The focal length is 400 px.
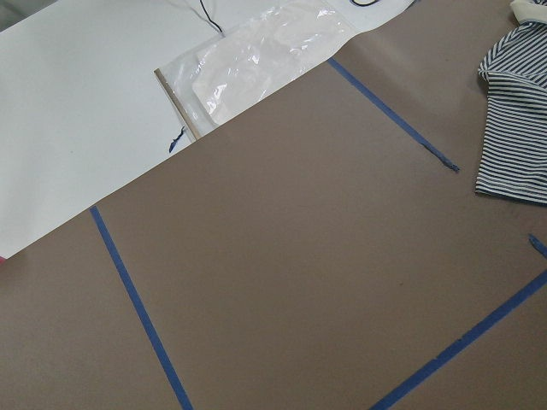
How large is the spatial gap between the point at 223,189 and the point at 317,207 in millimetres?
128

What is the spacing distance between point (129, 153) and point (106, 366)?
388 mm

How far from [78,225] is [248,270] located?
0.249 meters

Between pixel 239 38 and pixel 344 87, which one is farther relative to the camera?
pixel 239 38

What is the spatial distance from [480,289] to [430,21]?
408 millimetres

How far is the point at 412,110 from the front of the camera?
1.741ft

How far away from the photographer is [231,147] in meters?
0.553

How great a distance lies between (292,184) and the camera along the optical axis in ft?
1.676

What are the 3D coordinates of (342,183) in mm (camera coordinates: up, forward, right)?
(30, 500, 86)

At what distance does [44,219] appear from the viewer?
67.7 centimetres

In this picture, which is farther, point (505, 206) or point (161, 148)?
point (161, 148)

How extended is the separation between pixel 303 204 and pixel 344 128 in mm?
125

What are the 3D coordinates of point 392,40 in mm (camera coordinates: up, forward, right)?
(249, 592, 177)

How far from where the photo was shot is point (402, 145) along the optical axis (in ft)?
1.671

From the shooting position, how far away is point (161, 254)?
0.497 meters

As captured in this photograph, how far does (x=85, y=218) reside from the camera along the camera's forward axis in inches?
21.25

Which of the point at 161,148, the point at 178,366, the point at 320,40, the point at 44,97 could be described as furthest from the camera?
the point at 44,97

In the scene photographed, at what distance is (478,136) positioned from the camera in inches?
19.62

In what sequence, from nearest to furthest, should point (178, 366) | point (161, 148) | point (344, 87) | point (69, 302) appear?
point (178, 366) < point (69, 302) < point (344, 87) < point (161, 148)

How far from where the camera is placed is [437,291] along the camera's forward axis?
0.423 meters

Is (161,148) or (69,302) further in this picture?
(161,148)

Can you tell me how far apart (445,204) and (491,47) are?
0.859 ft

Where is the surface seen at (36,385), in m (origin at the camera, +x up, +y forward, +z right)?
(-0.202, 0.448, -0.269)
